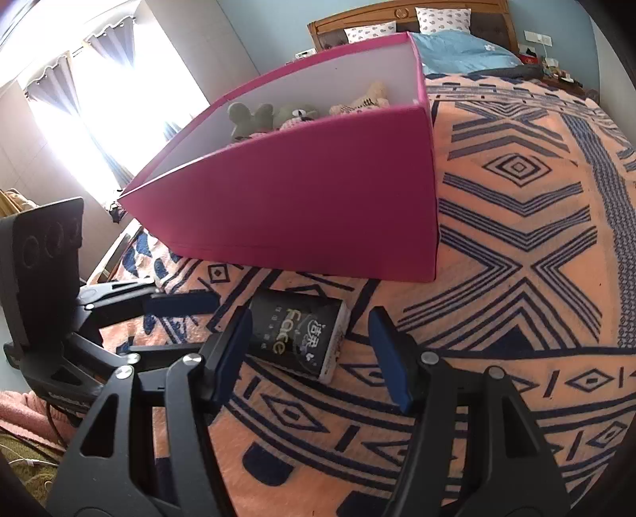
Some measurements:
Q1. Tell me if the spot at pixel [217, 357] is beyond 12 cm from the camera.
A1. nope

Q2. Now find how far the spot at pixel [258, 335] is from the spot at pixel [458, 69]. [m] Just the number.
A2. 1.16

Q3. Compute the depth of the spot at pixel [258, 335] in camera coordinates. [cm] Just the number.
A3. 14

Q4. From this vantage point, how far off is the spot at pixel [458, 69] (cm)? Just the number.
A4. 66

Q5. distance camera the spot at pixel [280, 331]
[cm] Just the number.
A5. 13

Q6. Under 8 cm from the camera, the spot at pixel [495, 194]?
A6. nope

